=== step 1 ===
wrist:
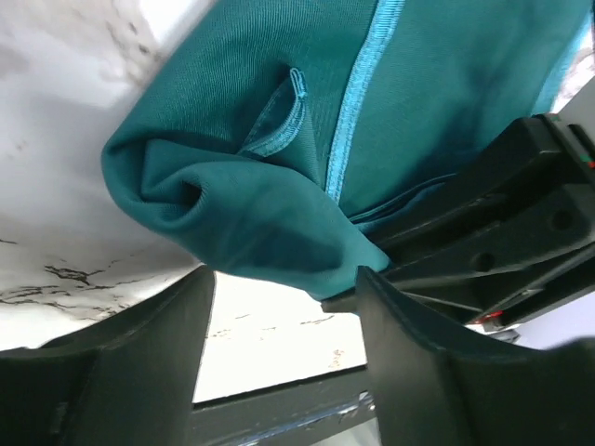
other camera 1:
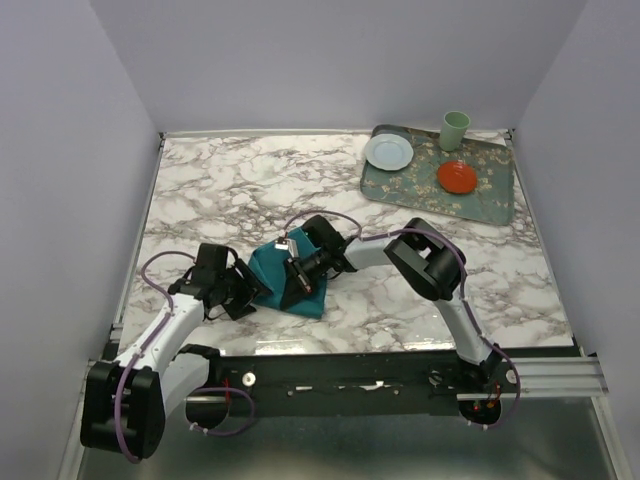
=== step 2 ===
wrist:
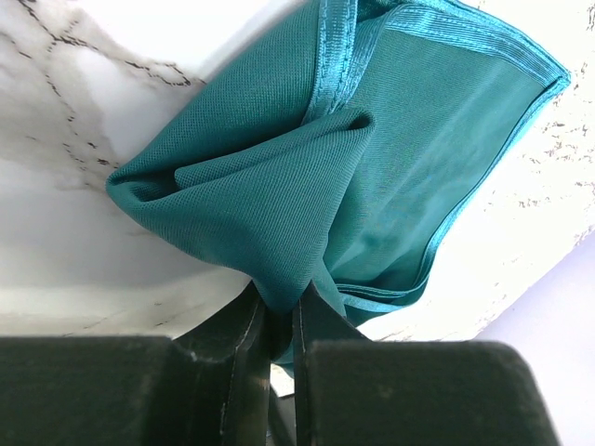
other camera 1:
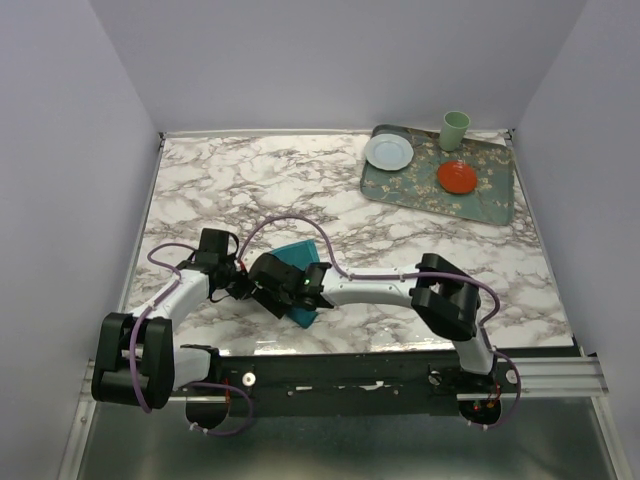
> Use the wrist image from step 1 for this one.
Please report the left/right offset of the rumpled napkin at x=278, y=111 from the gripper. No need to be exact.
left 1 mm
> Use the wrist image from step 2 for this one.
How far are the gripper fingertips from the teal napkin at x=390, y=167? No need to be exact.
67 mm
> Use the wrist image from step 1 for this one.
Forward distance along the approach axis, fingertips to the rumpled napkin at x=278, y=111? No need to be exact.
28 mm
